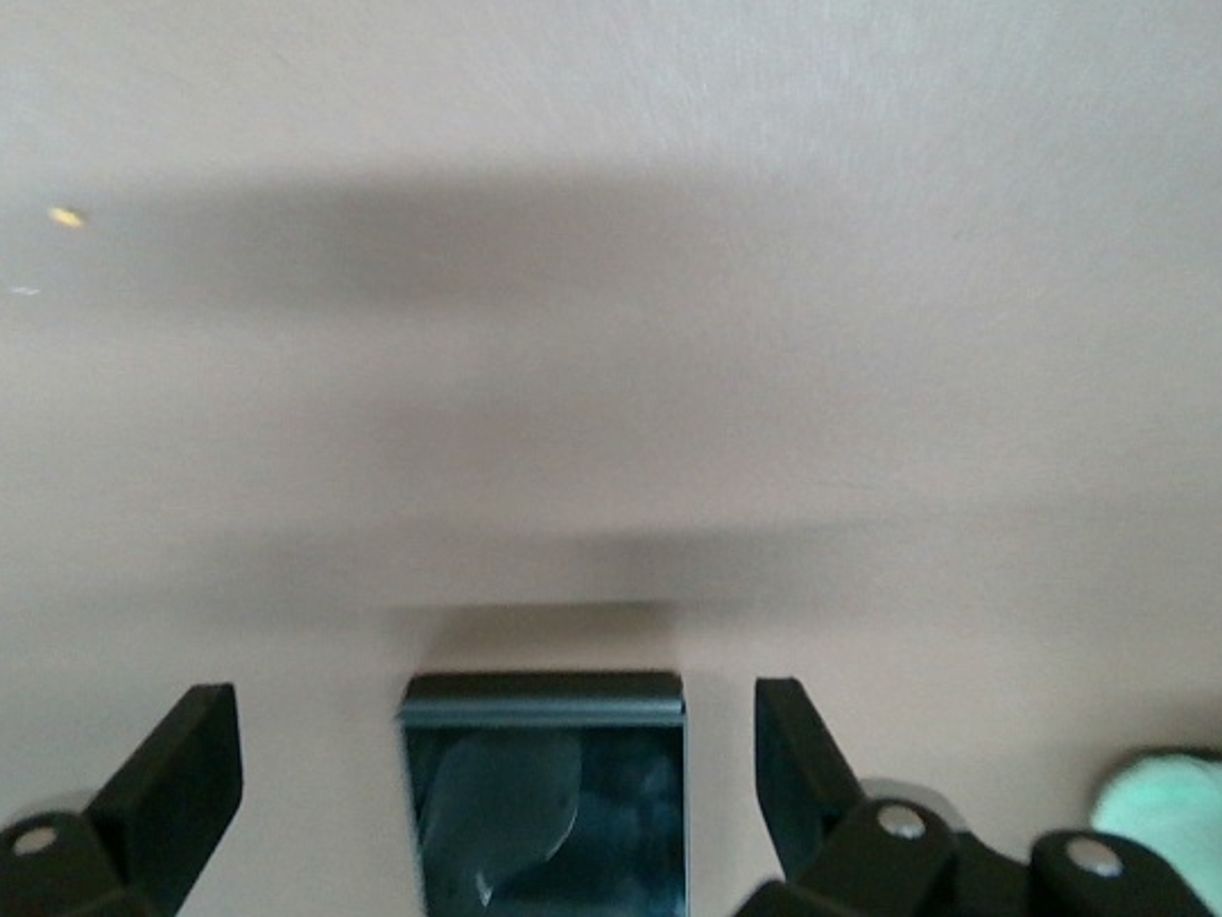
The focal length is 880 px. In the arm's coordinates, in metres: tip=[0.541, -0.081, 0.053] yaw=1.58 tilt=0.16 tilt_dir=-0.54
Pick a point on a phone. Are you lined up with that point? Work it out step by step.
Phone: pixel (544, 804)
Where the gripper would land: (528, 556)
Offset right in the picture ≈ 0.004 m
Offset up in the picture ≈ -0.065 m
Picture right, in the arm's axes = (cos(yaw), sin(yaw)) = (cos(1.58), sin(1.58)) = (-0.009, 1.000)
Picture up, in the arm's axes = (-sin(yaw), cos(yaw)) = (-1.000, -0.009)
Move = offset right × picture right + offset up × picture up = 0.004 × (-0.009, 1.000) + (-0.065) × (-1.000, -0.009) = (0.065, 0.005) m
Goal = tip + move = (0.541, -0.081) + (0.065, 0.005) = (0.606, -0.076) m
Length of the move = √(0.065² + 0.005²) = 0.065 m
Lined up (within 0.02 m)? 0.065 ≥ 0.02, so no
